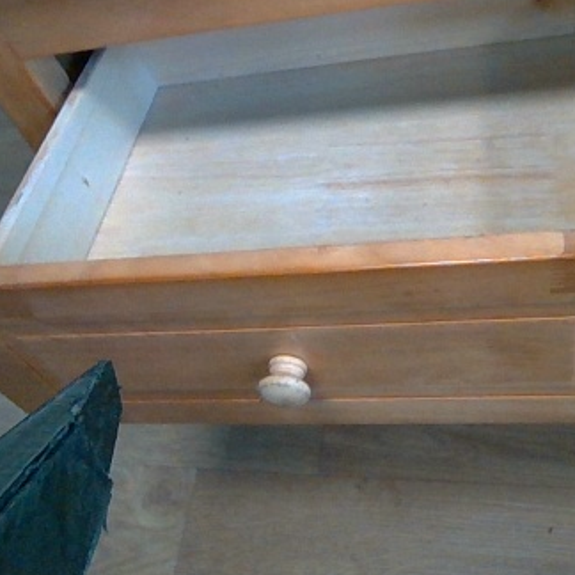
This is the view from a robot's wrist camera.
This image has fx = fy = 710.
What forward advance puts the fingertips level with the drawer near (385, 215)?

30.2 cm

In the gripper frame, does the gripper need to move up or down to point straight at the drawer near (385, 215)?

down

